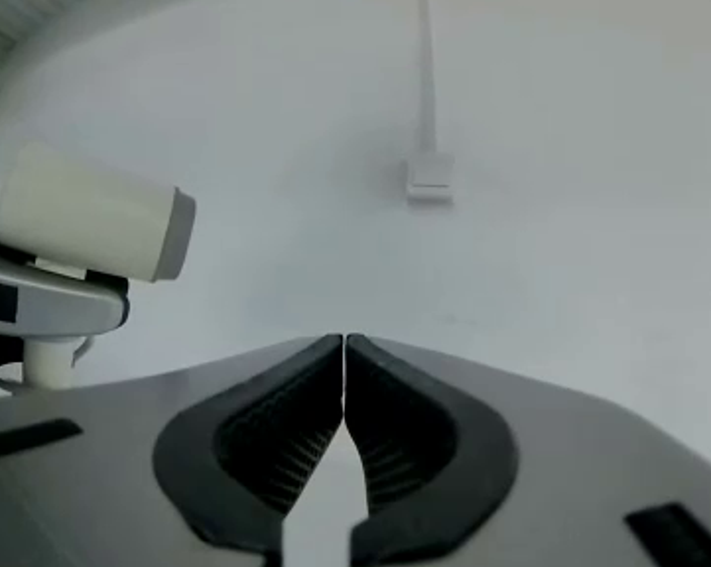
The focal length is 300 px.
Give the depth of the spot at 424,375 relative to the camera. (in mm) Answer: 88 mm
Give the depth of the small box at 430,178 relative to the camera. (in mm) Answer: 476 mm
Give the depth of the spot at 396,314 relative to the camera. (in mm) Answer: 538 mm
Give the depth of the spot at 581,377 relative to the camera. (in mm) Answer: 482 mm
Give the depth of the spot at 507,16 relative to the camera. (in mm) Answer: 461 mm
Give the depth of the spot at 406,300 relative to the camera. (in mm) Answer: 533 mm
